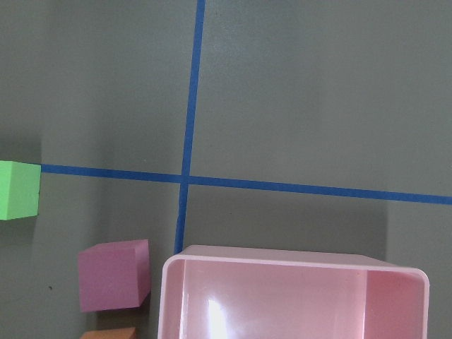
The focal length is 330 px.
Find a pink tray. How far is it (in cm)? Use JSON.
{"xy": [296, 282], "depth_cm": 40.3}
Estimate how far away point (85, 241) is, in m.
0.397
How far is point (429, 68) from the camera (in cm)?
42.2
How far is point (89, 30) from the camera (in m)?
0.408
